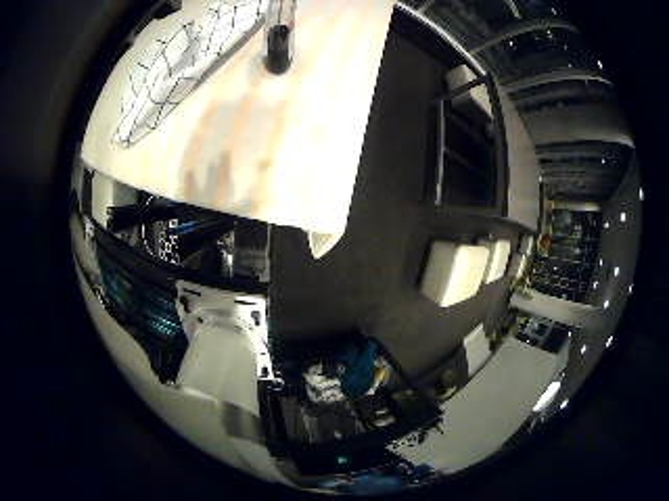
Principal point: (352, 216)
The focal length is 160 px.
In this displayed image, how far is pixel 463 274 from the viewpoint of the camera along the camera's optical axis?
0.95m

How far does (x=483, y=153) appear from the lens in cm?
146.4

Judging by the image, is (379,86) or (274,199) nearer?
(274,199)

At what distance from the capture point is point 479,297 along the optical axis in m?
1.71

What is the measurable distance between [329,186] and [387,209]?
0.82 m

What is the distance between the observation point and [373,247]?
39.67 inches

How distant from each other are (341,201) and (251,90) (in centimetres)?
25.5

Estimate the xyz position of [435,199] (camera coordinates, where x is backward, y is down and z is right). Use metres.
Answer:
(-1.040, -0.037, 0.561)

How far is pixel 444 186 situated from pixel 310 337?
150.6 cm

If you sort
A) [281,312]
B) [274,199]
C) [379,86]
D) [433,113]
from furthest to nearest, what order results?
[433,113] → [379,86] → [281,312] → [274,199]

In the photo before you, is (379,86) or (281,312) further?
(379,86)

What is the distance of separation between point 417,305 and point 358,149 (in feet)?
4.75

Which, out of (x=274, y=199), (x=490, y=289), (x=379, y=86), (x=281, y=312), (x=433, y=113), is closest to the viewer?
(x=274, y=199)

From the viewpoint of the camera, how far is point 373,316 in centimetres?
102.2

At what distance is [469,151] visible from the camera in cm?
137.2

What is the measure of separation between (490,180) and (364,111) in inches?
74.68

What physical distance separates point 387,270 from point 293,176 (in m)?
1.01

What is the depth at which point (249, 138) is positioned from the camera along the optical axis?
208mm

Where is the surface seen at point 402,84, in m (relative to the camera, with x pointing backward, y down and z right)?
(-1.101, -1.014, 0.390)

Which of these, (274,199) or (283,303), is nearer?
(274,199)

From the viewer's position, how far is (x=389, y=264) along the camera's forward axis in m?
1.06

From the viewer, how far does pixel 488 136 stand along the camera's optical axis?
55.09 inches

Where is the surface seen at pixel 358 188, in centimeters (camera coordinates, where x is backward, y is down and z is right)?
(-96.5, -9.7, 1.5)
